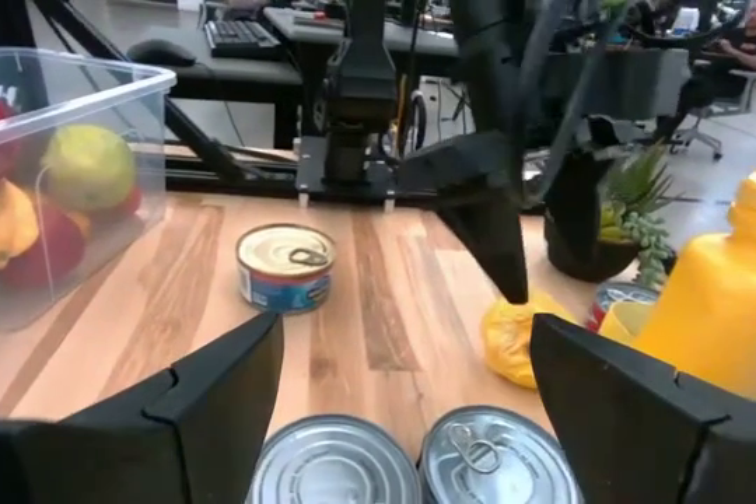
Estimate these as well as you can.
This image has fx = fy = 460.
Query: If I crop the image to keep only what lies right of the gripper, will the red fruit located at (x=45, y=263) still be in the crop?
Result: no
Query: A hand reaching in from which edge of the photo is less likely to knock the red fruit located at (x=45, y=263), right or left?
Result: right
